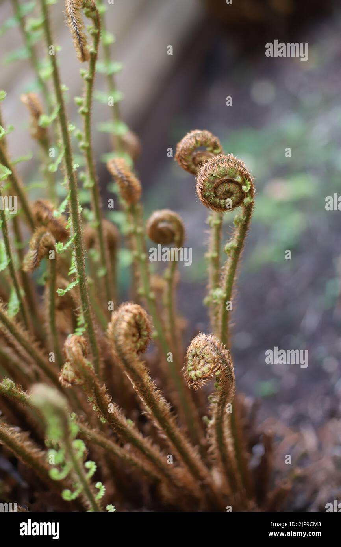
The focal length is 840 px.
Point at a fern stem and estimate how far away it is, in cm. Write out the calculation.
Position in the image: (88, 147)
Edges: (92, 5), (108, 300)
Size in the image = √((108 − 92)² + (300 − 5)²) = 295 px
Real size ≈ 15.5 cm
Distance = focal length × real size ÷ size in the image = 840 × 15.5 ÷ 295 = 44.1 cm
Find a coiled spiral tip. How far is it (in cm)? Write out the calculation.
Position in the image: (207, 362)
Edges: (192, 339), (233, 391)
Size in the image = √((233 − 192)² + (391 − 339)²) = 66 px
Real size ≈ 3.0 cm
Distance = focal length × real size ÷ size in the image = 840 × 3.0 ÷ 66 = 38.2 cm
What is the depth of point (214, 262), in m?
0.457
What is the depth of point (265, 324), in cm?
72.1
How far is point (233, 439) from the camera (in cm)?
45.8
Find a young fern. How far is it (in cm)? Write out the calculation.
Position in the image: (144, 278)
Edges: (118, 158), (197, 442)
Size in the image = √((197 − 118)² + (442 − 158)²) = 295 px
Real size ≈ 17.0 cm
Distance = focal length × real size ÷ size in the image = 840 × 17.0 ÷ 295 = 48.4 cm
